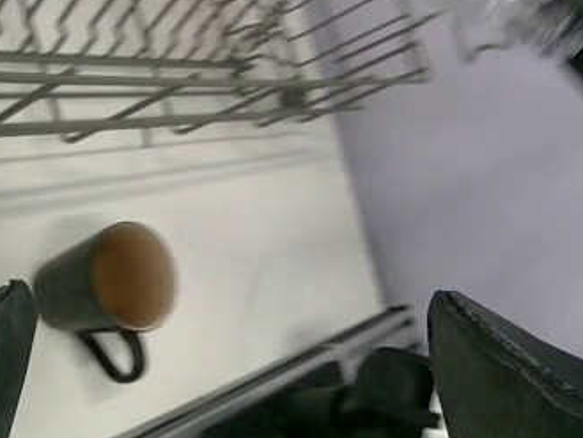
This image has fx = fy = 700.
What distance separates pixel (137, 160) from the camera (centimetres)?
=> 56 cm
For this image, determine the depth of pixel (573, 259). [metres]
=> 0.76 m
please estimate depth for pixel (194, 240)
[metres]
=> 0.59 m
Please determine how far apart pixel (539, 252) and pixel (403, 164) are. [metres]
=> 0.19 m
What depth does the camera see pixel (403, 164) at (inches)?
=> 33 in
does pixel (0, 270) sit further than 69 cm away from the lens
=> nope
